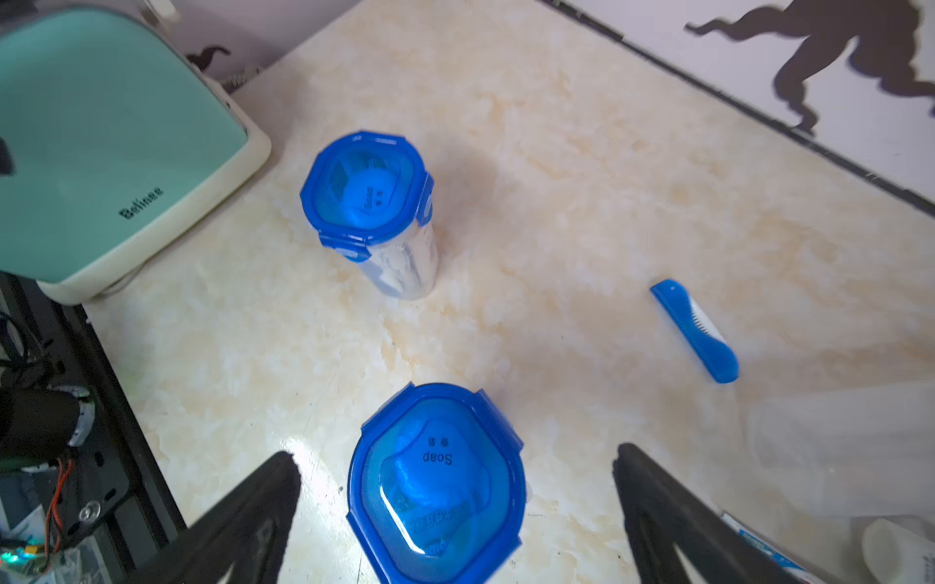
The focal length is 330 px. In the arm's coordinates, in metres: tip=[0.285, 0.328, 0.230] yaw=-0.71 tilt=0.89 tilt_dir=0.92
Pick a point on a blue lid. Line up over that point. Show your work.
Blue lid: pixel (436, 481)
Spot straight below the gripper: (468, 456)
Error right in the image ≈ -0.016 m
Error up in the image ≈ -0.009 m
Image right, in the arm's axes = (cos(yaw), sin(yaw)) = (cos(-0.71), sin(-0.71)) = (0.758, -0.652)
Image up, in the arm's axes = (-sin(yaw), cos(yaw)) = (0.652, 0.758)
Move = error right · image right + error up · image up = -0.016 · (0.758, -0.652) + (-0.009) · (0.652, 0.758) = (-0.018, 0.004) m
New position = tip + move = (0.285, 0.328) + (-0.018, 0.004) = (0.267, 0.332) m
Length of the move = √((-0.018)² + 0.004²) = 0.018 m
Lined up before the move (within 0.02 m)? 0.018 < 0.02, so yes
